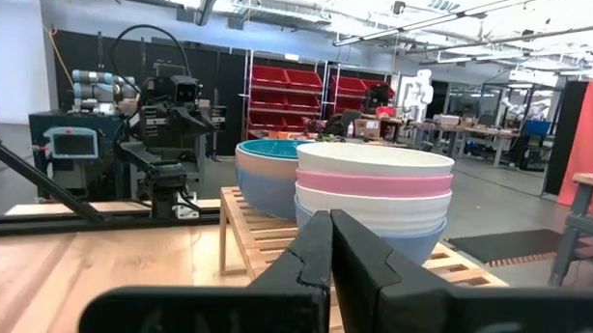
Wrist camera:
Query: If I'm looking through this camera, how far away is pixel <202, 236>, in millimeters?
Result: approx. 721 millimeters
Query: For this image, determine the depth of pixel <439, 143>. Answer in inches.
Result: approx. 170.8 inches
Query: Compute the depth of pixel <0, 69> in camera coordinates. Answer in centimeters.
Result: approx. 455.6 centimeters
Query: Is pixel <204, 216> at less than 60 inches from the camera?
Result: yep
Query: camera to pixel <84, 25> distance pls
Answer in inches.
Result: approx. 194.1 inches
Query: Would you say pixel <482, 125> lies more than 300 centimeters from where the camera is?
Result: yep
